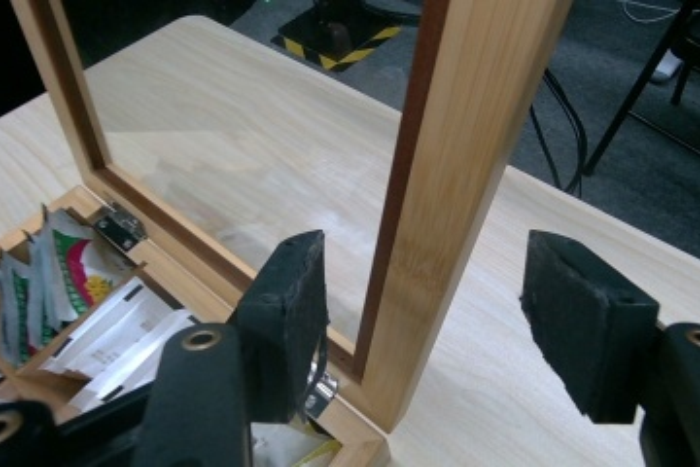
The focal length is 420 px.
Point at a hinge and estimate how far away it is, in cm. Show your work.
Location: (117, 226)
Endpoints: (111, 240), (131, 216)
Span in pixels = √((131 - 111)² + (240 - 216)²) = 31 px
Actual span ≈ 1.8 cm
Distance = focal length · actual span / span in pixels = 420 · 1.8 / 31 = 24.4 cm
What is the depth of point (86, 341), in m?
0.20
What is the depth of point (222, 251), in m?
0.20
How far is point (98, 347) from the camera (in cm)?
20.5
